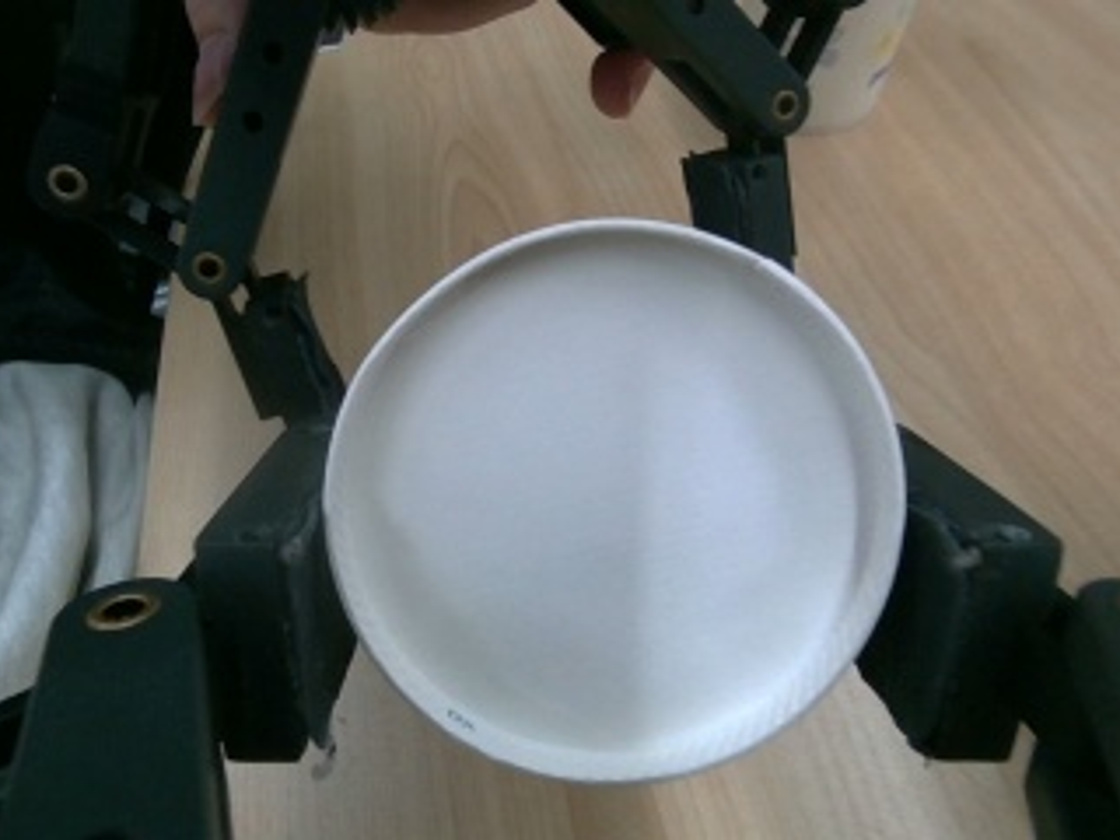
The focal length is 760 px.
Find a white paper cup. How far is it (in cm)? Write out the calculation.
Position in the image: (614, 498)
Edge pixels: (327, 500), (901, 500)
Apparent size = 901 - 327 = 574 px
Real size ~ 5.6 cm
Depth = focal length * real size / apparent size = 760 * 5.6 / 574 = 7.4 cm
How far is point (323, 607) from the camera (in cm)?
7.7
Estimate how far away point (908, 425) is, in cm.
22.2
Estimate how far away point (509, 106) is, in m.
0.339
